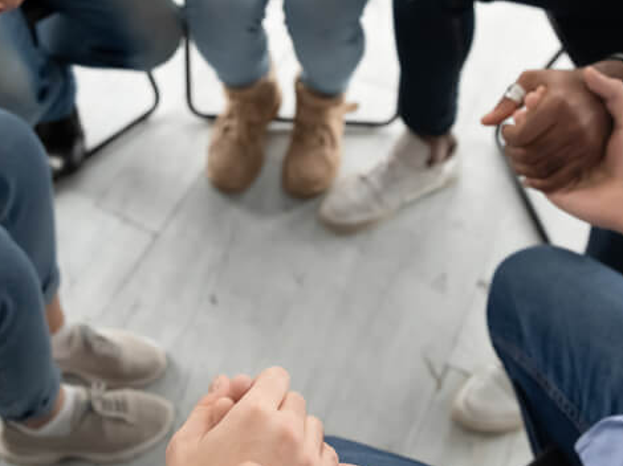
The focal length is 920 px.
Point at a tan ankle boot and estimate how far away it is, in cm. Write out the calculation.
Position in the image: (241, 134)
Edge pixels: (222, 191), (269, 73)
Size in pixels = √((269 − 222)² + (191 − 73)²) = 127 px
Physical size ≈ 21.6 cm
Depth = focal length × physical size / size in pixels = 920 × 21.6 / 127 = 156.5 cm
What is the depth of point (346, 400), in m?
1.319
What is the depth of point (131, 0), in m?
1.375
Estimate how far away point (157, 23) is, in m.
1.408
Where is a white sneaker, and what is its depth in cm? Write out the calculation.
Position in the image: (387, 186)
Edge pixels: (321, 220), (457, 148)
Size in pixels = √((457 − 321)² + (220 − 148)²) = 154 px
Physical size ≈ 25.8 cm
Depth = focal length × physical size / size in pixels = 920 × 25.8 / 154 = 154.1 cm
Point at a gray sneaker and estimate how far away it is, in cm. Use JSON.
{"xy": [93, 429], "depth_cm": 121.2}
